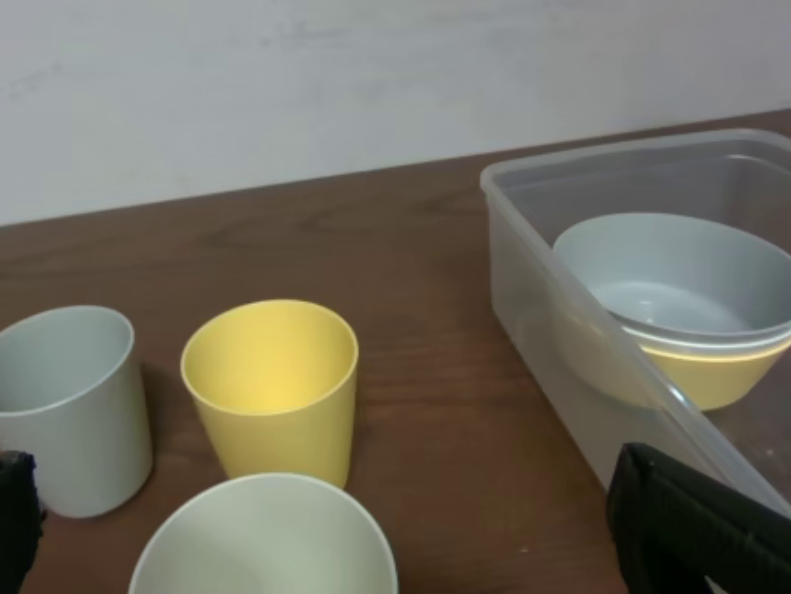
Query: Sliding the yellow cup located at (x=267, y=361) toward the pale round plastic cup located at (x=46, y=387)? Push it right or left, as the camera sees it?
[A] right [B] left
Result: [B] left
Query: Counting the pale round plastic cup located at (x=46, y=387) and the yellow cup located at (x=267, y=361), how many lie further right in the image than the yellow cup located at (x=267, y=361): none or one?
[A] none [B] one
Result: [A] none
